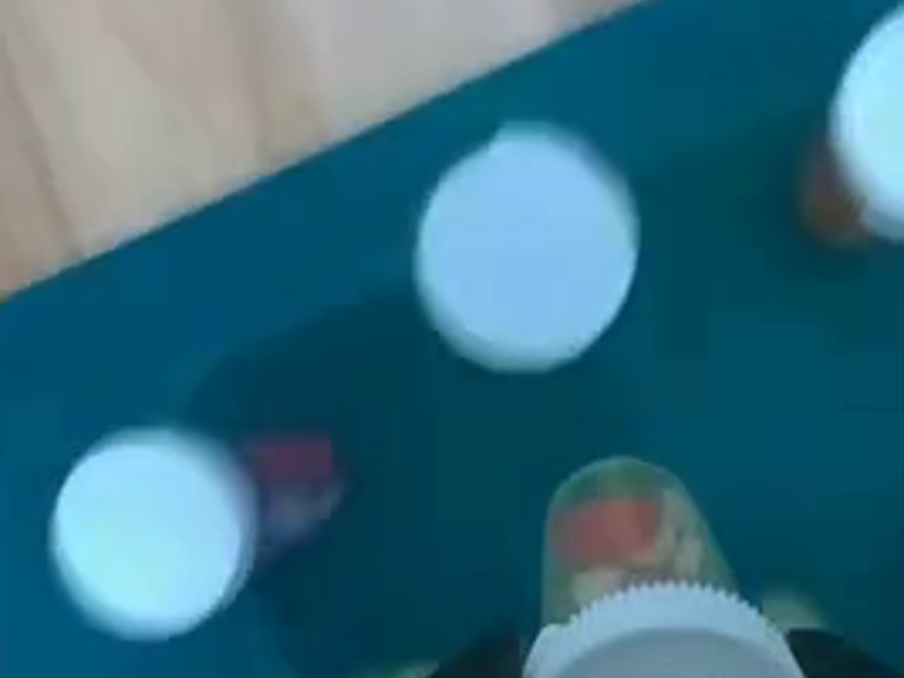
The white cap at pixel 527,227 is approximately 2.8 centimeters in width.
